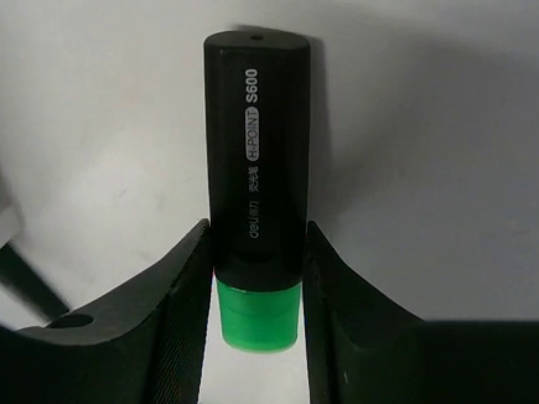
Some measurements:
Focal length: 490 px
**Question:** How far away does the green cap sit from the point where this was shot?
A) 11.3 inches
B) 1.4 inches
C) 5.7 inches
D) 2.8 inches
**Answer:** C

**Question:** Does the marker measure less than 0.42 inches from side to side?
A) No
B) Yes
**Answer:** A

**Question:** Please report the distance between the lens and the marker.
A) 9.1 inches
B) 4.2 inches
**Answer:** B

